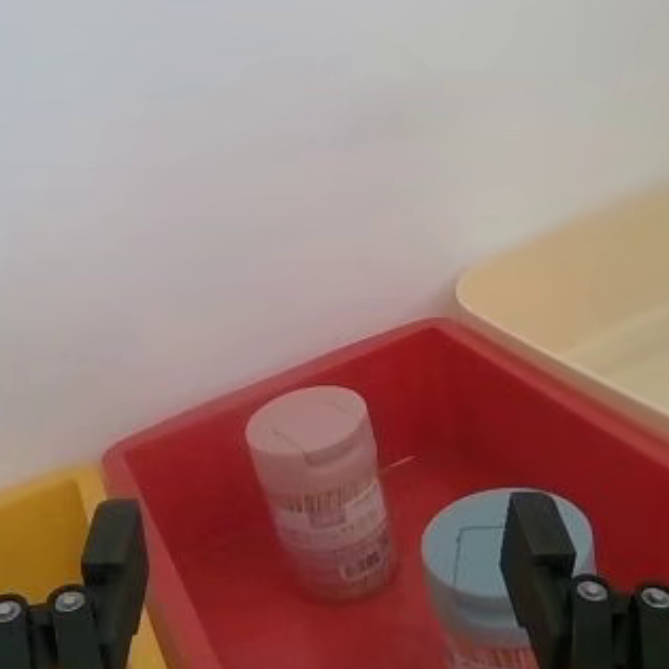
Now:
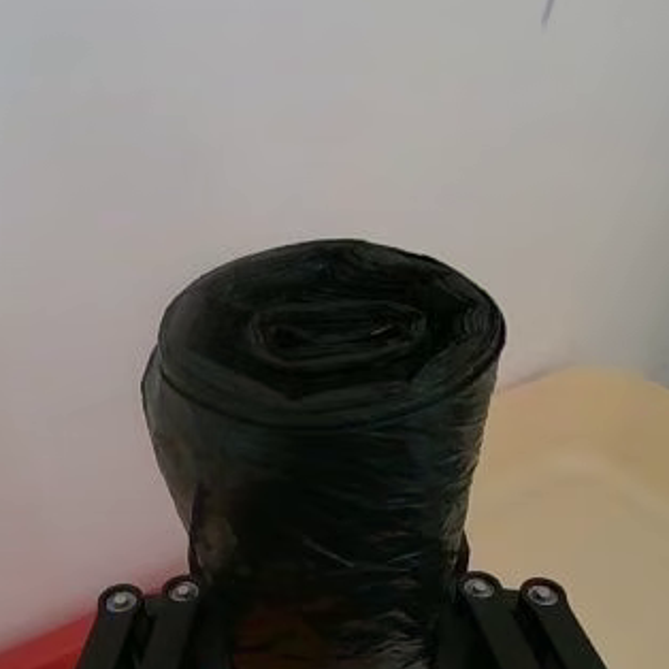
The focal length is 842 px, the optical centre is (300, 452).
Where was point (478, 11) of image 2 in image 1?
out of view
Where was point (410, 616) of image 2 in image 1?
moved
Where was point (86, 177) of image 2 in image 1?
out of view
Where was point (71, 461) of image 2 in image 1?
[248, 207]
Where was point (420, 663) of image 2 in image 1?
moved
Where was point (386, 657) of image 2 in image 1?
moved
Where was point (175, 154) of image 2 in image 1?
out of view
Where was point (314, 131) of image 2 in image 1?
out of view
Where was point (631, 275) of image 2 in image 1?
out of view
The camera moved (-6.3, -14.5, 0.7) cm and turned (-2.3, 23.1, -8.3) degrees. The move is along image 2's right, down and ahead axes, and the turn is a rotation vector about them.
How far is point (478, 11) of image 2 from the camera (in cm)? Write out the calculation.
In image 1: out of view, so can't triangulate
Depth ~ 38.1 cm
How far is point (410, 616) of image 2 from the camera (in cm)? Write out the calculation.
In image 1: it moved, so can't triangulate
Depth ~ 14.4 cm
